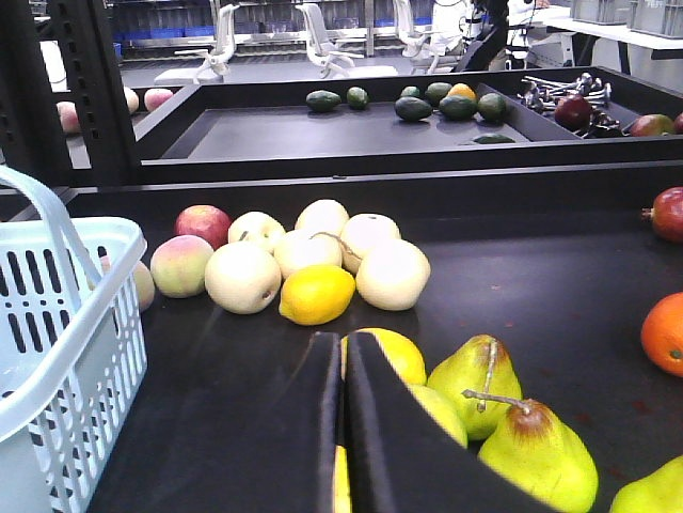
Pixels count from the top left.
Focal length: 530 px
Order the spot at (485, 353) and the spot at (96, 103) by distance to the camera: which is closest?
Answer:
That would be the spot at (485, 353).
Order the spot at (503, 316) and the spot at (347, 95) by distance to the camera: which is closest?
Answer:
That would be the spot at (503, 316).
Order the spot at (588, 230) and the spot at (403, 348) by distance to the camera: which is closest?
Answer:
That would be the spot at (403, 348).
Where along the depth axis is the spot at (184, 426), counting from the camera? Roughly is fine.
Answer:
That's 18 inches.
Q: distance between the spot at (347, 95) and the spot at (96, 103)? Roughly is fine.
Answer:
Estimated: 34 inches.
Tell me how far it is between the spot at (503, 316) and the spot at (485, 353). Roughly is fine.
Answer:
Just about 8 inches.
